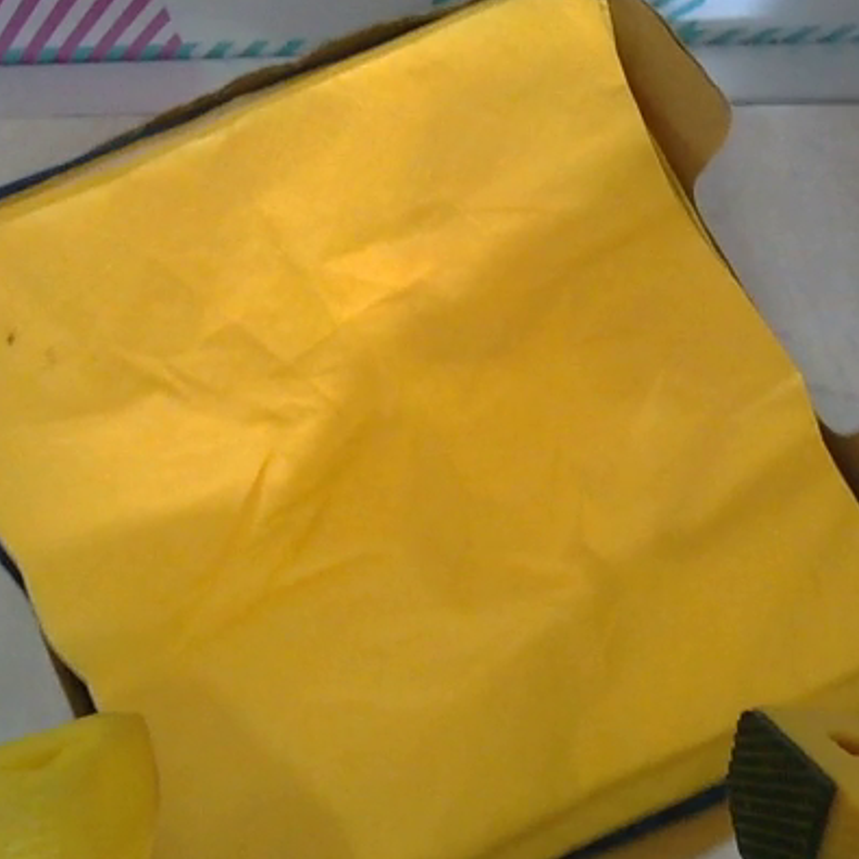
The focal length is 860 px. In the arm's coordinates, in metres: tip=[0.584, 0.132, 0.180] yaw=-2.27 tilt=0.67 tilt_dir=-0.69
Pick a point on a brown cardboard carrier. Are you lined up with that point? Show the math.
Brown cardboard carrier: pixel (686, 111)
Where the gripper would land if lowered straight down: (447, 681)
Gap right in the image ~ 0.066 m
Gap up in the image ~ 0.145 m
Image right, in the arm's axes = (cos(yaw), sin(yaw)) = (cos(-2.27), sin(-2.27)) = (-0.644, -0.765)
Image up, in the arm's axes = (-sin(yaw), cos(yaw)) = (0.765, -0.644)
Move = gap right * image right + gap up * image up = 0.066 * (-0.644, -0.765) + 0.145 * (0.765, -0.644) = (0.068, -0.144) m
New position = tip + move = (0.584, 0.132) + (0.068, -0.144) = (0.652, -0.012) m
Distance to move = sqrt(0.068**2 + (-0.144)**2) = 0.159 m
Lined up (within 0.02 m)? 0.159 >= 0.02, so no
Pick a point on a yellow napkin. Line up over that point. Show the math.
Yellow napkin: pixel (381, 433)
Where the gripper would land if lowered straight down: (447, 681)
Gap right in the image ~ -0.016 m
Gap up in the image ~ 0.061 m
Image right, in the arm's axes = (cos(yaw), sin(yaw)) = (cos(-2.27), sin(-2.27)) = (-0.644, -0.765)
Image up, in the arm's axes = (-sin(yaw), cos(yaw)) = (0.765, -0.644)
Move = gap right * image right + gap up * image up = -0.016 * (-0.644, -0.765) + 0.061 * (0.765, -0.644) = (0.057, -0.027) m
New position = tip + move = (0.584, 0.132) + (0.057, -0.027) = (0.641, 0.105) m
Distance to move = sqrt(0.057**2 + (-0.027)**2) = 0.063 m
Lined up already (within 0.02 m)? 0.063 >= 0.02, so no
